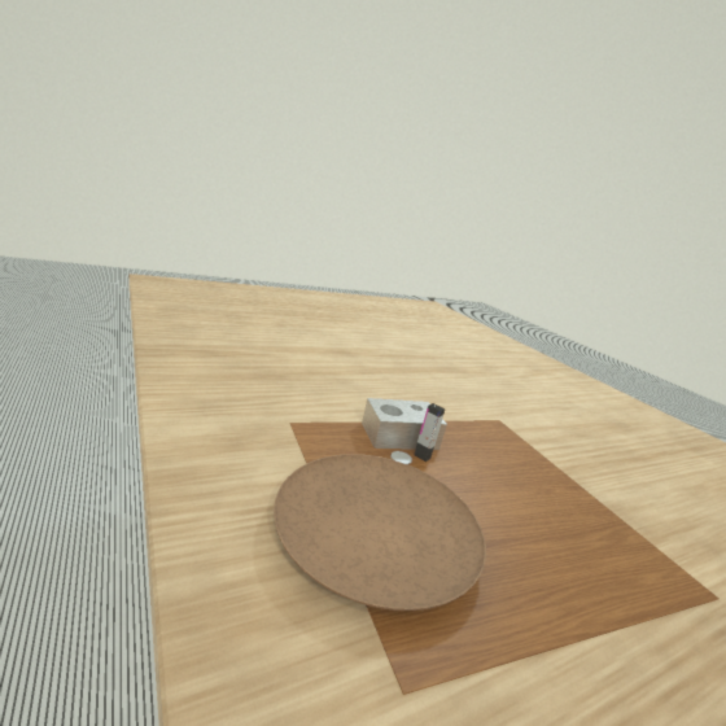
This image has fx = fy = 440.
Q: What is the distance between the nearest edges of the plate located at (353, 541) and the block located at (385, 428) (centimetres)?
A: 3.7 cm.
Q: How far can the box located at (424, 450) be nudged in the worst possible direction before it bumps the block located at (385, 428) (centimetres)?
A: 0.6 cm.
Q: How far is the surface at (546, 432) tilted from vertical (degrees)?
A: 90°.
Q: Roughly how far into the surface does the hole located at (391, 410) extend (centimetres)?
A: 1.0 cm.
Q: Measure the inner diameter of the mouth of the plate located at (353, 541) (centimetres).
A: 15.3 cm.
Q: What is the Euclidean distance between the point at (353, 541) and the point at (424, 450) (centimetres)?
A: 14.3 cm.
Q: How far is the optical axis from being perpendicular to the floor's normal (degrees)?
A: 20°.
